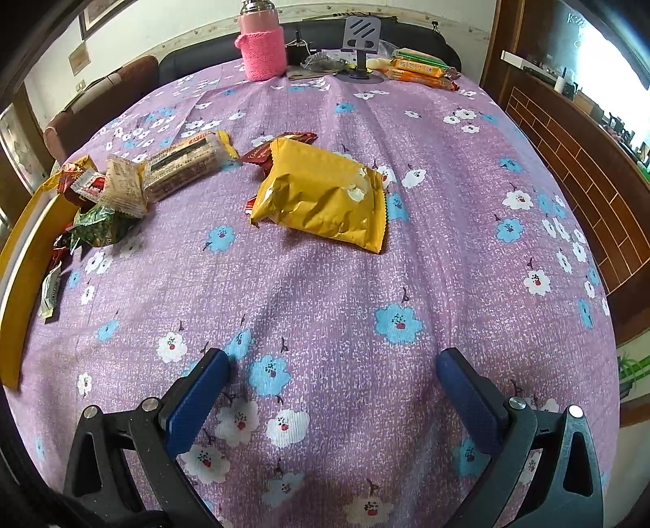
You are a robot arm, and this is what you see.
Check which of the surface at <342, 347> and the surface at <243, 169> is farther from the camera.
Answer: The surface at <243, 169>
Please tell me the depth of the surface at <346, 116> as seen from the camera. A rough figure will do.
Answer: 20 centimetres
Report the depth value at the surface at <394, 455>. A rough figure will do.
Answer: 9 centimetres
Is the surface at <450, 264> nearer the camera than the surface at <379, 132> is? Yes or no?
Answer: Yes
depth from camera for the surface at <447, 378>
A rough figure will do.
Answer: 9 centimetres
